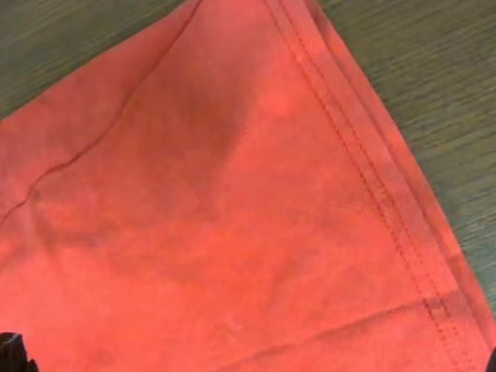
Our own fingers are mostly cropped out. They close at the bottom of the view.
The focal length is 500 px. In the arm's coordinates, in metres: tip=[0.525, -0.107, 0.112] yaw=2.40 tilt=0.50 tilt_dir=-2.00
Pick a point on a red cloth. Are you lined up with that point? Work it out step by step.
Red cloth: at (182, 224)
Going straight down, the gripper lands at: (303, 274)
Offset right in the image ≈ -0.054 m
Offset up in the image ≈ 0.020 m
Image right, in the arm's axes = (cos(yaw), sin(yaw)) = (cos(2.40), sin(2.40)) = (-0.737, 0.675)
Image up, in the arm's axes = (-sin(yaw), cos(yaw)) = (-0.675, -0.737)
Move = offset right × image right + offset up × image up = -0.054 × (-0.737, 0.675) + 0.020 × (-0.675, -0.737) = (0.026, -0.051) m
Goal = tip + move = (0.525, -0.107) + (0.026, -0.051) = (0.551, -0.158) m
Distance to move = √(0.026² + (-0.051)²) = 0.057 m
Lined up (within 0.02 m)? 0.057 ≥ 0.02, so no
